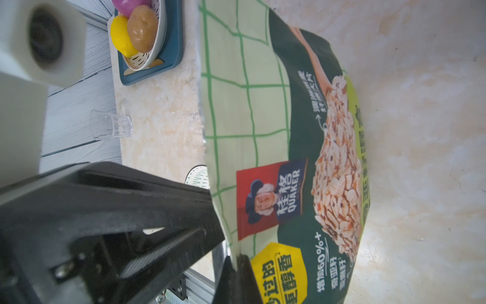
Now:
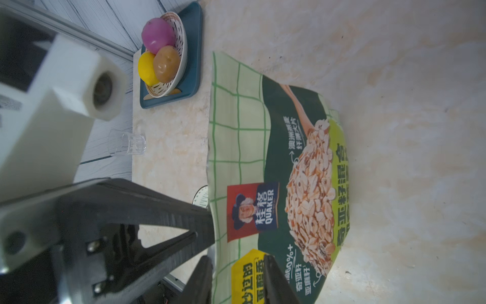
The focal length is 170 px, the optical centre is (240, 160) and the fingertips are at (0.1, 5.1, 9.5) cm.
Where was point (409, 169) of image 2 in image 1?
[424, 134]
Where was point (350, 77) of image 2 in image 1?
[358, 27]
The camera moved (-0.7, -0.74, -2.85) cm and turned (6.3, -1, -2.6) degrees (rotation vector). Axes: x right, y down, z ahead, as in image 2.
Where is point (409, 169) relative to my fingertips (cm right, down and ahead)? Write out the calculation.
Match in image 1: (424, 134)
Lens distortion: small
With the camera's turn undone = (424, 134) rotated by (-6.3, 1, 2.6) degrees = (430, 161)
Parallax in x = 430 − 409 = 21 px
Pixels from centre = 430 − 240 = 190 px
Depth = (focal length × move right − pixels from centre × move ahead) / parallax = (170 × (-0.7) − 190 × (-2.85)) / 21 = (-119 − (-541.5)) / 21 = 422.5 / 21 = 20.1 cm
Right of the camera = (x − centre x) × depth / focal length = (409 − 240) × 20.1 / 170 = 20.0 cm
Down from the camera = (y − centre y) × depth / focal length = (169 − 160) × 20.1 / 170 = 1.1 cm
Offset = (right, down, depth) − fingertips = (20.0, 1.1, 20.1) − (0.1, 5.1, 9.5) = (19.9, -4.0, 10.6) cm
Is that point where the fingertips would close? no
